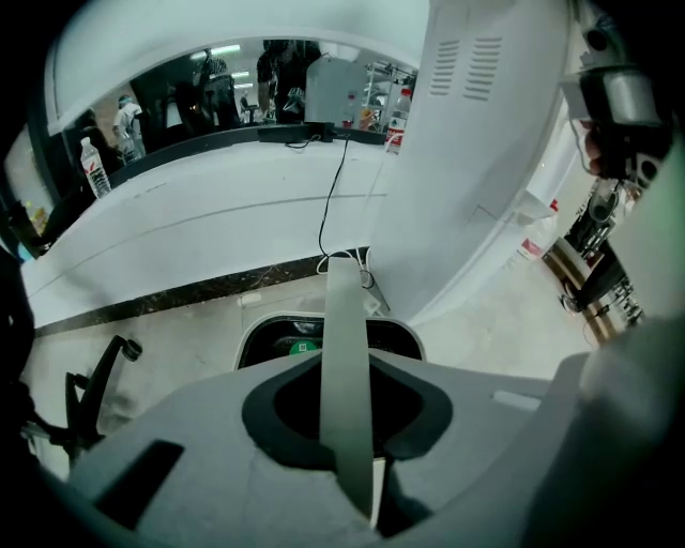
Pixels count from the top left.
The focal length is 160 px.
Question: Depth of the spot at pixel (x=491, y=305) from the viewer? Roughly is fine. Don't use digits.
Answer: Fifty-eight centimetres

Question: From the camera's viewpoint, is the spot at pixel (x=316, y=172) closer in than the spot at pixel (x=230, y=319)?
Answer: Yes

Question: I'd like to know which is nearer the camera: the spot at pixel (x=260, y=229) or the spot at pixel (x=335, y=234).
Answer: The spot at pixel (x=260, y=229)

